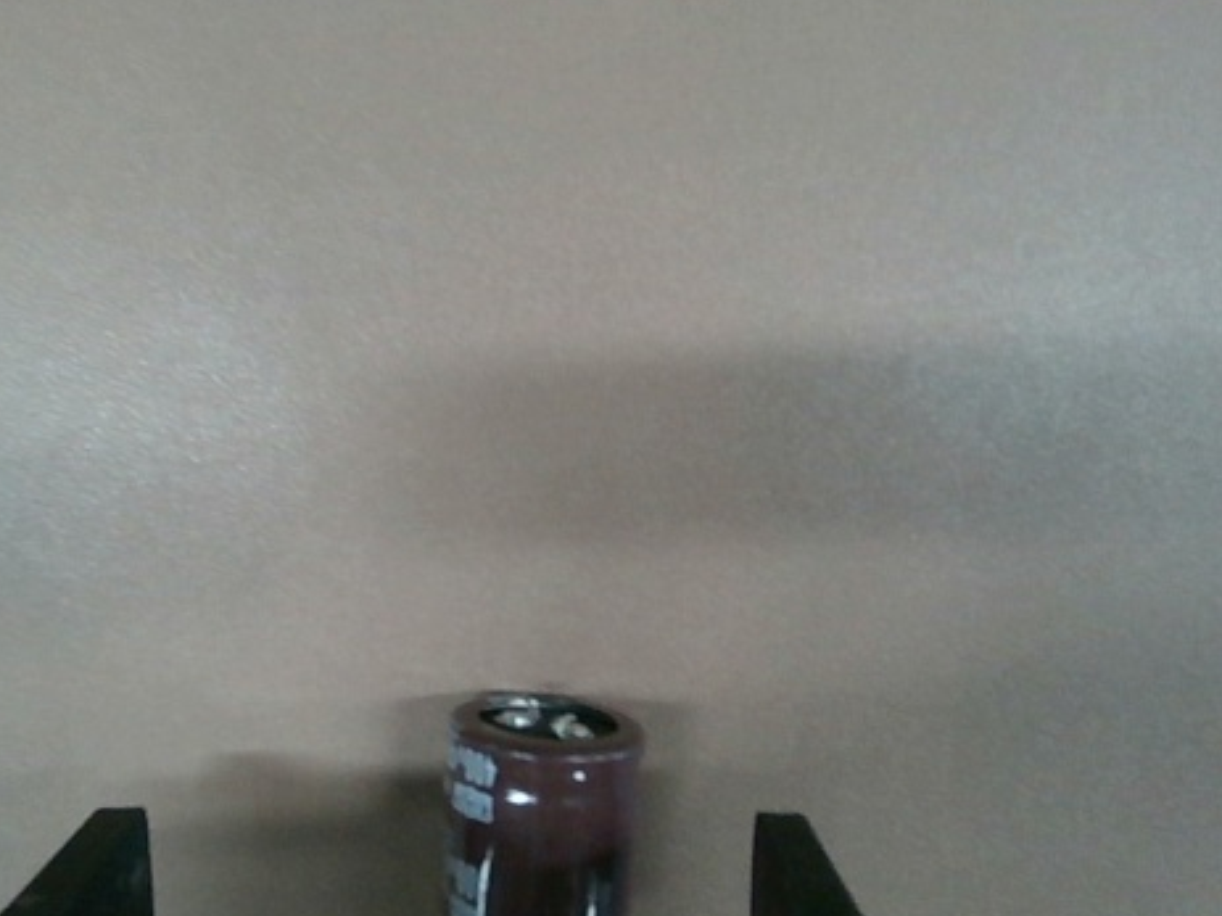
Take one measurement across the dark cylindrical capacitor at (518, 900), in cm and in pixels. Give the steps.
Physical size ≈ 2.6 cm
Edge pixels: (443, 895), (625, 908)
Size in pixels = √((625 - 443)² + (908 - 895)²) = 182 px
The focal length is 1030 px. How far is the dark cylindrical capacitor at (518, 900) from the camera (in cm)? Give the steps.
Depth = focal length × physical size / size in pixels = 1030 × 2.6 / 182 = 14.7 cm
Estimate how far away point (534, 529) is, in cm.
16.8
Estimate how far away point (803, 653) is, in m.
0.169
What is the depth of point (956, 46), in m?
0.163
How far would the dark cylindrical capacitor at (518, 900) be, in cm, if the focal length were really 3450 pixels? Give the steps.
Depth = focal length × physical size / size in pixels = 3450 × 2.6 / 182 = 49.3 cm
